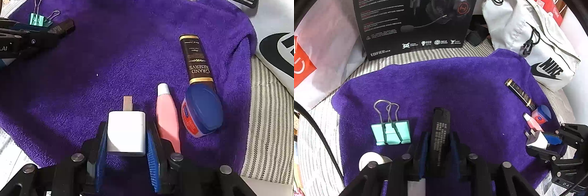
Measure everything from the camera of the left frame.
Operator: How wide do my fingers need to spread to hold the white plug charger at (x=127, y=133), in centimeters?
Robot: 2.5 cm
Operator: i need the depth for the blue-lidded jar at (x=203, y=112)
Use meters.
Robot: 0.096 m
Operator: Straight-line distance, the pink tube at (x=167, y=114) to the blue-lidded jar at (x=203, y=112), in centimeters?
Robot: 3.0 cm
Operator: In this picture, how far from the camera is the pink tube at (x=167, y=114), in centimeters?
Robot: 11.9 cm
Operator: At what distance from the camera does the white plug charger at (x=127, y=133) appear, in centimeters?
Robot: 10.3 cm
